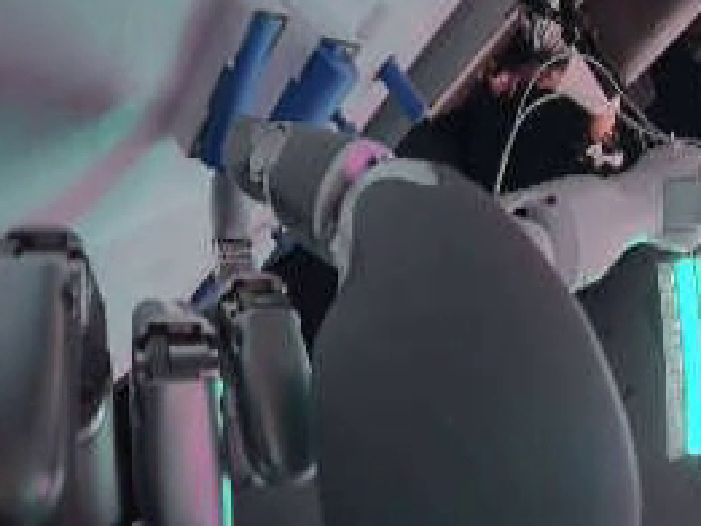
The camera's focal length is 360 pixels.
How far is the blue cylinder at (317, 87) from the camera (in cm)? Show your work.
Real span ≈ 1.9 cm
Endpoints: (301, 75), (340, 104)
Span in pixels = √((340 - 301)² + (104 - 75)²) = 49 px
Distance from the camera = focal length × real span / span in pixels = 360 × 1.9 / 49 = 14.0 cm
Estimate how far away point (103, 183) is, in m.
0.120
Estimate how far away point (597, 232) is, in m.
0.347
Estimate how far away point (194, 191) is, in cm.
18.4
